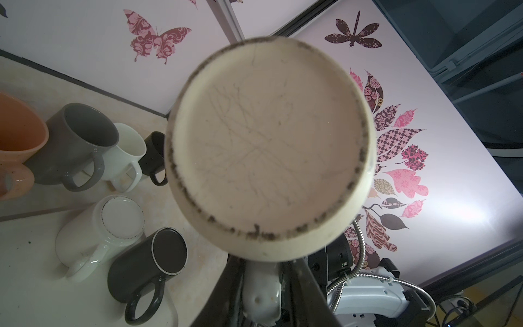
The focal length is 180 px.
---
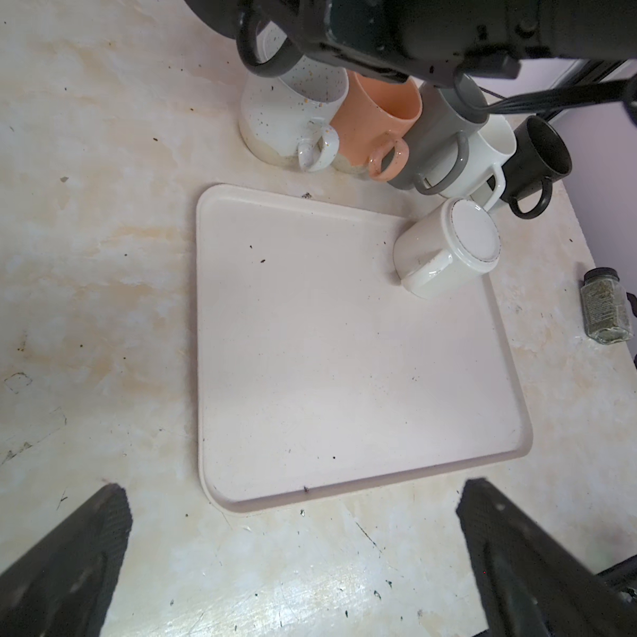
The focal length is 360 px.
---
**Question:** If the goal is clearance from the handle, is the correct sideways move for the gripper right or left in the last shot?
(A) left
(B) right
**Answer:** (A) left

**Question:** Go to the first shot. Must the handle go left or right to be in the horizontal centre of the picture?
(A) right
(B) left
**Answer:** (A) right

